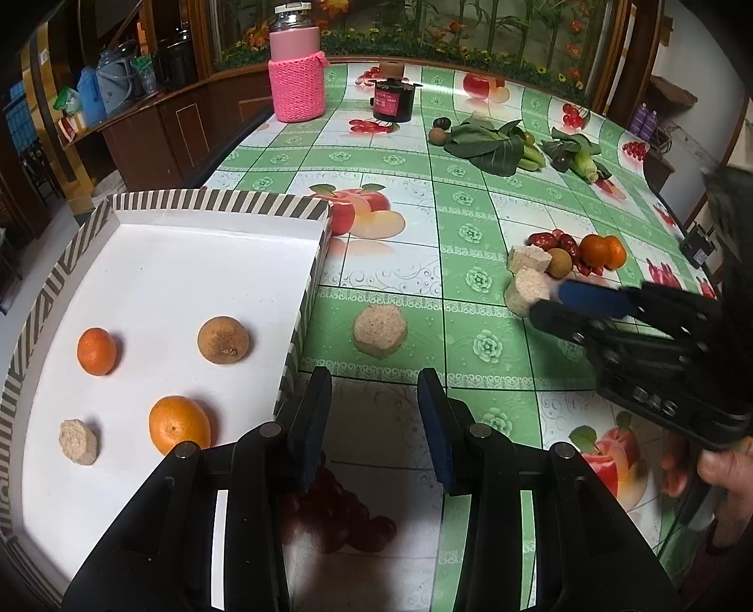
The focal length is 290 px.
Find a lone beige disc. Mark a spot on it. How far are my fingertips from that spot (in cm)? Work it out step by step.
Where the fingertips would meet: at (372, 383), depth ≈ 13.1 cm
Lone beige disc: at (380, 330), depth ≈ 15.9 cm
Forward = object depth - fingertip depth = 15.9 - 13.1 = 2.8 cm
Right of the fingertips ≈ 0.4 cm
Down from the fingertips ≈ -2.2 cm
Distance = √(forward² + right² + down²) = √(2.8² + 0.4² + (-2.2)²) = 3.6 cm
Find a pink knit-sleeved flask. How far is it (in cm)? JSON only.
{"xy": [297, 71], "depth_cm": 27.8}
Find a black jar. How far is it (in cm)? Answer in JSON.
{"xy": [393, 99], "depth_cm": 32.3}
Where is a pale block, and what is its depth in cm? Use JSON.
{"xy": [530, 258], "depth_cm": 18.9}
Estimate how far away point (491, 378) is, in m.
0.16
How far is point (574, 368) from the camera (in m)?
0.16
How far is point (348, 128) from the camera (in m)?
0.34
